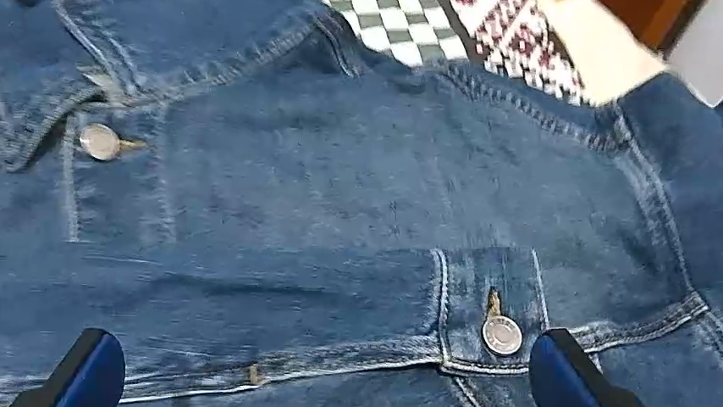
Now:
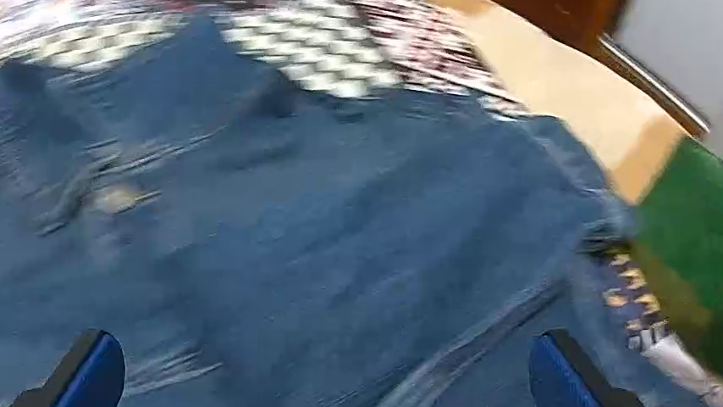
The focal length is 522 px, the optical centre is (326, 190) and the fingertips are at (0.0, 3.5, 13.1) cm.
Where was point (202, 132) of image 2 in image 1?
[221, 76]
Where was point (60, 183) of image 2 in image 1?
[32, 113]
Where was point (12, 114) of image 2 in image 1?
out of view
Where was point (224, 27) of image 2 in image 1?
out of view
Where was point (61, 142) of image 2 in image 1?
[41, 62]
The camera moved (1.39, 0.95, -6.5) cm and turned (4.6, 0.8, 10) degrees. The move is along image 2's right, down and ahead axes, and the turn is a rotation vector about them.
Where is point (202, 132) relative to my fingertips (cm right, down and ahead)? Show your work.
Match in image 1: (221, 76)
Lens distortion: small
With the camera's turn undone = (221, 76) rotated by (-4.6, -0.8, -10) degrees = (200, 139)
Parallax in y = 139 − 132 = 7 px, too small to triangulate
Depth ≈ 30.9 cm
Right of the camera ≈ -7.5 cm
Down from the camera ≈ -3.5 cm
Offset = (right, down, depth) − fingertips = (-7.5, -3.5, 30.9) − (0.0, 3.5, 13.1) = (-7.5, -7.0, 17.8) cm
Is that point where the fingertips would close? no
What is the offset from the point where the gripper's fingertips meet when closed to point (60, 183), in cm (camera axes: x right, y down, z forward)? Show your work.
Match in image 1: (32, 113)
Lens distortion: too large to triangulate
Depth ≈ 26.5 cm
Right of the camera ≈ -14.9 cm
Down from the camera ≈ -0.4 cm
Offset = (right, down, depth) − fingertips = (-14.9, -0.4, 26.5) − (0.0, 3.5, 13.1) = (-14.9, -3.9, 13.4) cm
Is that point where the fingertips would close? no
